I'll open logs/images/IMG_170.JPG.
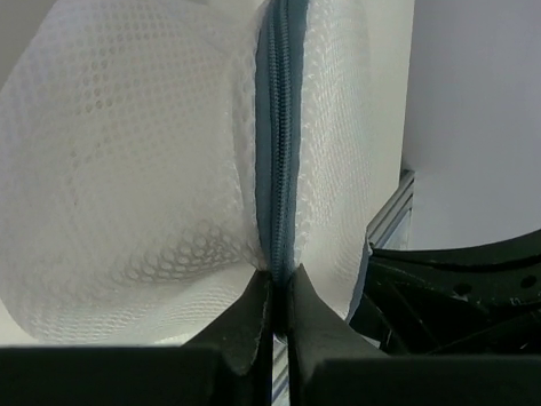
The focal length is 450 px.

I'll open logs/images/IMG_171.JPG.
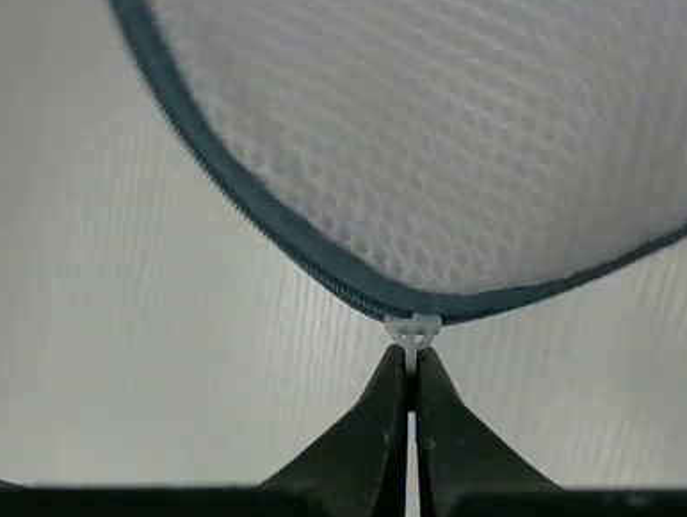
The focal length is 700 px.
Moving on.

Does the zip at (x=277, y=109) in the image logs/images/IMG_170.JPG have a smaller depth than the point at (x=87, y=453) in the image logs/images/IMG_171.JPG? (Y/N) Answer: Y
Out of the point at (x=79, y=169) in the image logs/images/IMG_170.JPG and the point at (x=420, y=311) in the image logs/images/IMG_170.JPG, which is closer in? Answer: point at (x=79, y=169) in the image logs/images/IMG_170.JPG
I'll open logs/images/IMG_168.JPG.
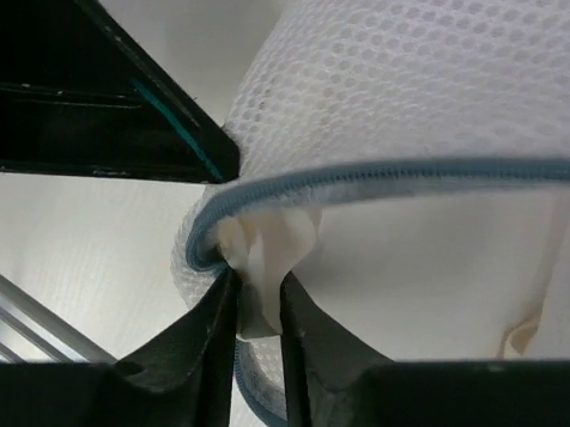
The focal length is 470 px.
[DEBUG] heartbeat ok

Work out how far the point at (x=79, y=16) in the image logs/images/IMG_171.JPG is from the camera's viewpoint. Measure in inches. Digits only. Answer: 12.4
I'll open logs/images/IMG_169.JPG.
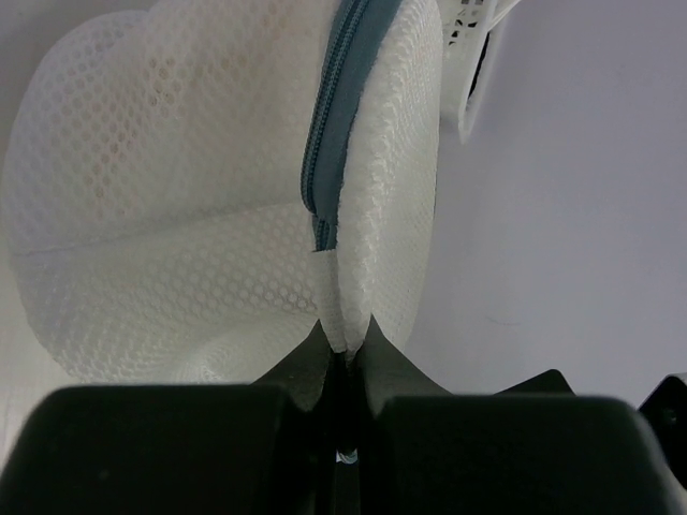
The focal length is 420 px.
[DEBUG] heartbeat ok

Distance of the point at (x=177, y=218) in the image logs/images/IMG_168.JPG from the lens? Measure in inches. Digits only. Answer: 10.0
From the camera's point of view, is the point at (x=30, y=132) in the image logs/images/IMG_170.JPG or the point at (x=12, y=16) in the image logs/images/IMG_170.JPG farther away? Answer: point at (x=12, y=16) in the image logs/images/IMG_170.JPG
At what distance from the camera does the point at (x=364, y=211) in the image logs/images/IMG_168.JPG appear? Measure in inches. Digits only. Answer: 8.6
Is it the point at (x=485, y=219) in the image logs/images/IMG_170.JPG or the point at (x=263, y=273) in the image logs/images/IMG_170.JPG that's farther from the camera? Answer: point at (x=485, y=219) in the image logs/images/IMG_170.JPG
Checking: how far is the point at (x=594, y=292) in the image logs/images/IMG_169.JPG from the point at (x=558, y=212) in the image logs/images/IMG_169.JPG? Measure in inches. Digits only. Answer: 5.2
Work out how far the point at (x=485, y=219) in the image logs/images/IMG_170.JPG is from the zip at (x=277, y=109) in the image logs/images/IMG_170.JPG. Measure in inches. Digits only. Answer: 27.7
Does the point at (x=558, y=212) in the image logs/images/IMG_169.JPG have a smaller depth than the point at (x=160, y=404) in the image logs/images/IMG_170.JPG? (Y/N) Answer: N
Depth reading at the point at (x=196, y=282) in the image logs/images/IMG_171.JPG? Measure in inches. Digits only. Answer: 12.5
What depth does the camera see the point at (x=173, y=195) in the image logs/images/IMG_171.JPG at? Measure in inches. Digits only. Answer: 12.3
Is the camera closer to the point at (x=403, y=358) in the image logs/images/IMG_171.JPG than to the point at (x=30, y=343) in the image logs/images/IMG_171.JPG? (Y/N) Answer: Y
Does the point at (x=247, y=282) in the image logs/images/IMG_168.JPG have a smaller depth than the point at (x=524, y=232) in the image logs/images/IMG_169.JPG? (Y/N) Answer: Y
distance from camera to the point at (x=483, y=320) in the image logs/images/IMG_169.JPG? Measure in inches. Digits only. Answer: 27.5
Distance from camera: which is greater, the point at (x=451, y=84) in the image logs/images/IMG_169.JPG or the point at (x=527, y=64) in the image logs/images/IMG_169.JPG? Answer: point at (x=527, y=64) in the image logs/images/IMG_169.JPG
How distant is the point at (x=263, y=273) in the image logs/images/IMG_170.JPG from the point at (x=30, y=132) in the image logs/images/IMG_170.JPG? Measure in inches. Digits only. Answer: 3.4
